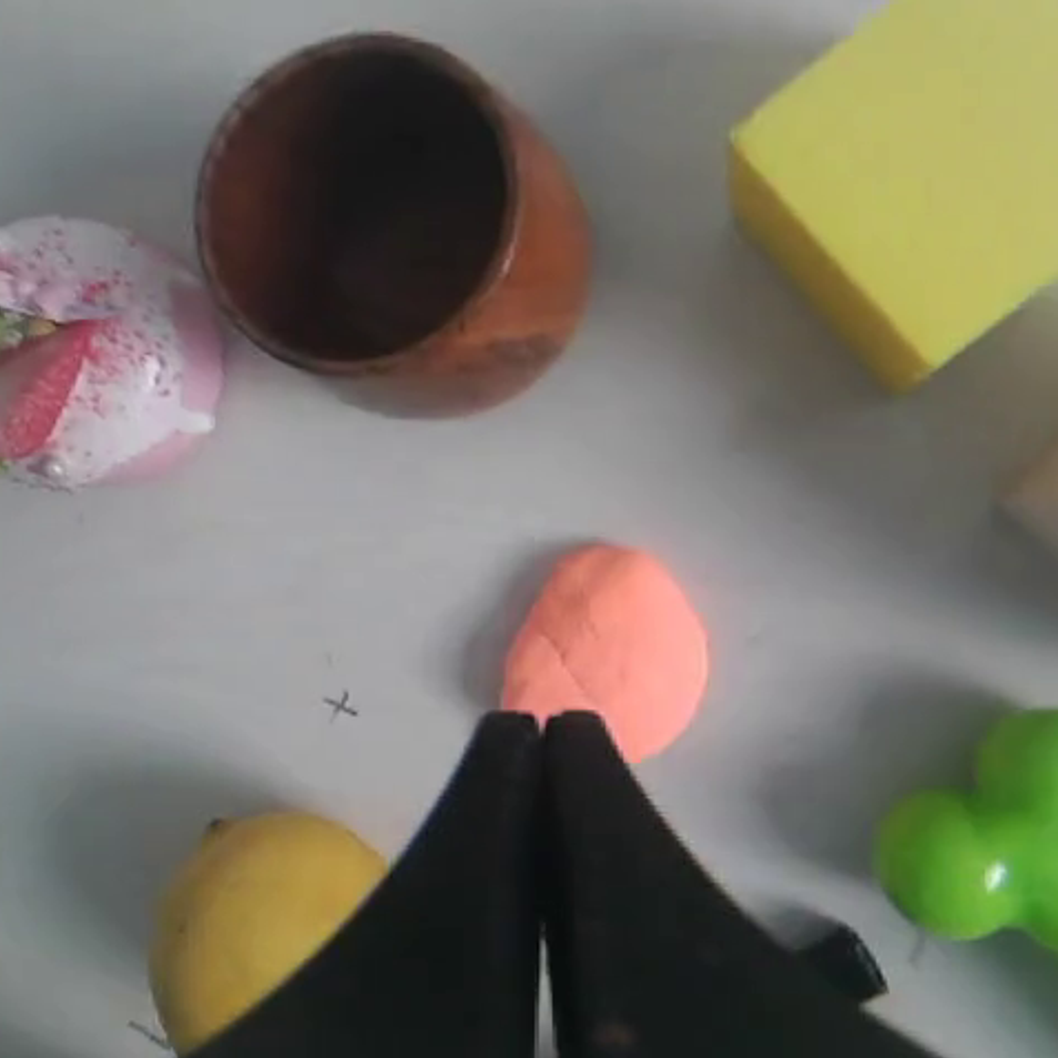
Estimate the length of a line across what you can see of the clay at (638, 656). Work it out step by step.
Real span ~ 4.7 cm
Edges: (526, 610), (707, 685)
Span in the image = sqrt((707 - 526)**2 + (685 - 610)**2) = 196 px
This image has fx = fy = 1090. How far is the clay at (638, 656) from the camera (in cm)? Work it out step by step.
Distance = focal length * real span / span in the image = 1090 * 4.7 / 196 = 26.1 cm
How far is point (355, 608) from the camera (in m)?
0.291
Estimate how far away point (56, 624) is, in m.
0.310
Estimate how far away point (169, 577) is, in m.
0.303
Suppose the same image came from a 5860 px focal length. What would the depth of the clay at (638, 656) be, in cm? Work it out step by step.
Distance = focal length * real span / span in the image = 5860 * 4.7 / 196 = 140.5 cm
